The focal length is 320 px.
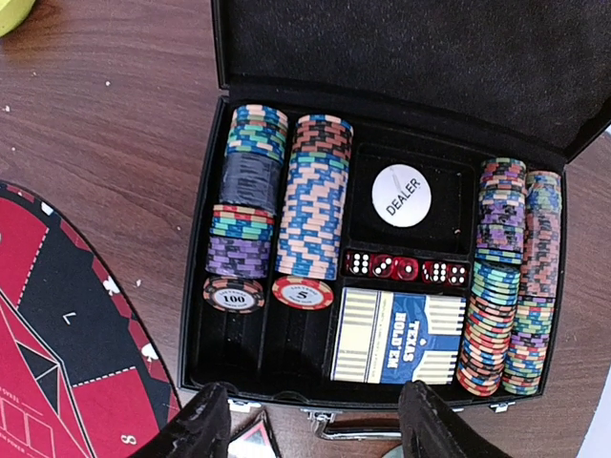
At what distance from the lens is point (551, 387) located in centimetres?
24.1

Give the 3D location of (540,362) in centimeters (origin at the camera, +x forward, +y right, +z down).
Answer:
(19.5, 18.1, 10.7)

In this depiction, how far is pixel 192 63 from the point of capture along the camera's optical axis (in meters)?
0.240

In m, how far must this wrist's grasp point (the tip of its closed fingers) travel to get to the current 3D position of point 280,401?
0.118

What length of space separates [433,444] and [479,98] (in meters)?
0.217

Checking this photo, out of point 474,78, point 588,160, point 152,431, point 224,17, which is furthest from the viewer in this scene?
point 588,160

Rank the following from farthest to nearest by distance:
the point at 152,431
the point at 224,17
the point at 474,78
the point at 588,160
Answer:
the point at 588,160 > the point at 152,431 > the point at 474,78 > the point at 224,17

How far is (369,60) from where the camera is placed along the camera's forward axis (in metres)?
0.185

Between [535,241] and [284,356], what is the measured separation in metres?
0.209

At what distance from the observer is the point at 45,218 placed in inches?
8.48

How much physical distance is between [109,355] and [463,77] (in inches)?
13.11

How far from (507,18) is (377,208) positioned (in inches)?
6.21

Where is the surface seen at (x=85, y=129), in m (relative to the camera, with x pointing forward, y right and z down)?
(0.227, -0.196, -0.084)

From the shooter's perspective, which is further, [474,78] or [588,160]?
[588,160]

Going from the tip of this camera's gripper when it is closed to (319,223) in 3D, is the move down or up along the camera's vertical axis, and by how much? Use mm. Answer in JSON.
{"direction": "up", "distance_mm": 56}

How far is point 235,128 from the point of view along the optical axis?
0.196 meters

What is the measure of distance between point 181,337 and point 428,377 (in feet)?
0.560

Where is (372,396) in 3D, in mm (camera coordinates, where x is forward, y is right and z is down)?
(196, 42, 115)

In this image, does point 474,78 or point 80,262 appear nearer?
point 474,78

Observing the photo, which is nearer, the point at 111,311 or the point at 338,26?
the point at 338,26

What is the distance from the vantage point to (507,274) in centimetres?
19.9

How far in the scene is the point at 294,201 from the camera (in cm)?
19.5

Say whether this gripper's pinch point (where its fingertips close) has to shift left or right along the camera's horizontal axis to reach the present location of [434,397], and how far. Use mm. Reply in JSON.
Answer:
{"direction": "right", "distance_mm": 33}

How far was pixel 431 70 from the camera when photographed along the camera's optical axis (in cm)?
18.4

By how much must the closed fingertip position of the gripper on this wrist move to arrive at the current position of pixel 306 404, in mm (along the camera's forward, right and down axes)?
(100, -4, 62)

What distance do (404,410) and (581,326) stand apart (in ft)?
1.002

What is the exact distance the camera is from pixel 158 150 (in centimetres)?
23.1
